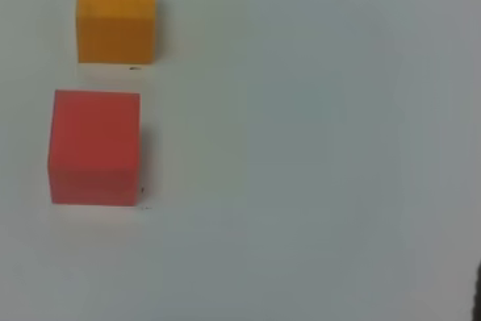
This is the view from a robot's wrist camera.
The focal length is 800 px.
How much does the wrist need to advance for the fingertips to be even with the orange cube seen at (114, 9)? A rough figure will do.
Answer:
approximately 30 centimeters
How far laterally do the gripper fingers have to travel to be aligned with the orange cube seen at (114, 9)? A rough figure will do.
Answer:
left by 2 centimeters
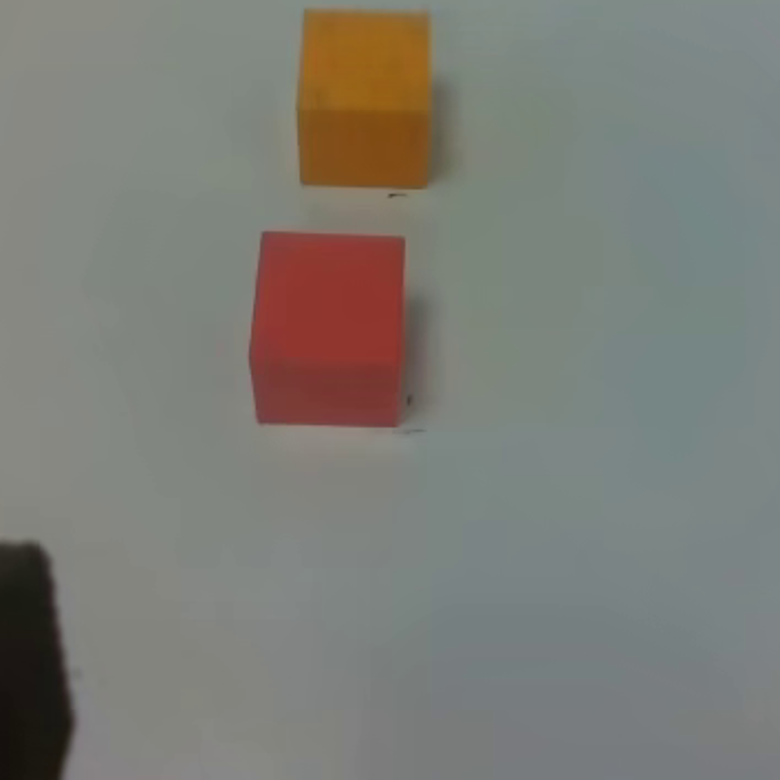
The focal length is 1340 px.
How much does the wrist need to advance for the fingertips to be even with the orange cube seen at (362, 95)? A rough figure will do.
Answer:
approximately 30 centimeters
How far laterally do the gripper fingers have to travel to be aligned with the red cube seen at (327, 318)? A rough figure will do.
Answer:
left by 3 centimeters
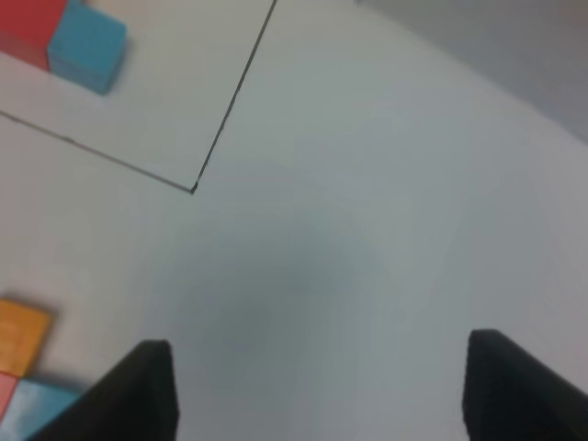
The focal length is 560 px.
How much does the wrist need to advance for the fingertips to be even with the cyan cube seen at (86, 46)? A rough figure will do.
Answer:
approximately 32 centimeters
How far laterally do the gripper fingers have to travel to be aligned with the orange cube seen at (23, 323)? A rough figure will do.
Answer:
left by 17 centimeters
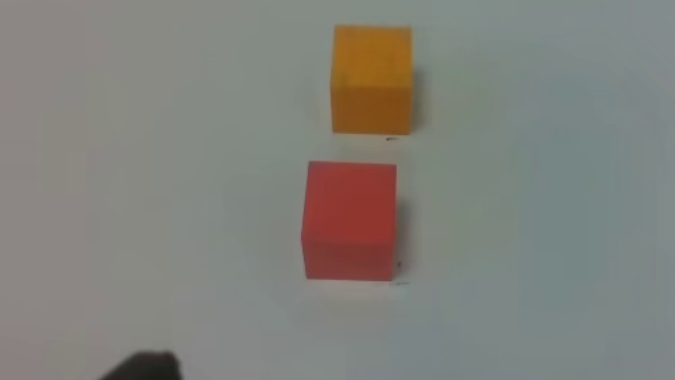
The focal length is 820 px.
How much does the wrist need to advance for the fingertips to be even with the red cube seen at (348, 212)? A rough figure will do.
Answer:
approximately 23 centimeters
How far laterally do the gripper fingers have to travel to be aligned with the red cube seen at (348, 212)? A rough figure will do.
Answer:
left by 3 centimeters
